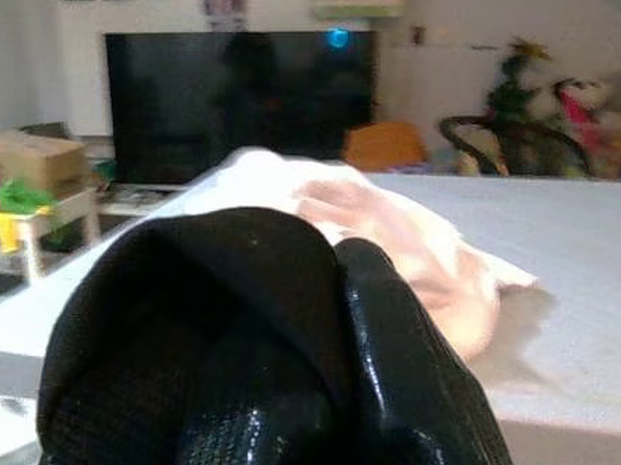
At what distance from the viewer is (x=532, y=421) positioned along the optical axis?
352 millimetres

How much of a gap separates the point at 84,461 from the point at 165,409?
0.011 metres

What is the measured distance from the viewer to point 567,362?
0.417m

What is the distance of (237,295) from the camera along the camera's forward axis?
0.227 feet

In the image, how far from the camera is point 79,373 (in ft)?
0.221

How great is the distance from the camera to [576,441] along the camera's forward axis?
349 mm

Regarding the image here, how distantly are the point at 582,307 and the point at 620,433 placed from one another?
0.173 meters

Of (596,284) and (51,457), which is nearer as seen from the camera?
(51,457)

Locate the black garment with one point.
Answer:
(200, 380)

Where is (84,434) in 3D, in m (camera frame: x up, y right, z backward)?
(-0.024, -0.027, -0.065)

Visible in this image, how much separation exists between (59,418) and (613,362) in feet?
1.439

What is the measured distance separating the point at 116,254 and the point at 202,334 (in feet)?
0.050

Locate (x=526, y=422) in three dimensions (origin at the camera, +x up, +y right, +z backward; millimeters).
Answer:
(-115, 130, -351)

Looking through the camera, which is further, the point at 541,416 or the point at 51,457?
the point at 541,416

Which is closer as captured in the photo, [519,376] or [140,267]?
[140,267]

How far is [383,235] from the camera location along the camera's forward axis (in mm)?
380

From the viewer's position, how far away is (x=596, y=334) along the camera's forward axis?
1.505ft

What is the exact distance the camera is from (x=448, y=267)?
1.300ft
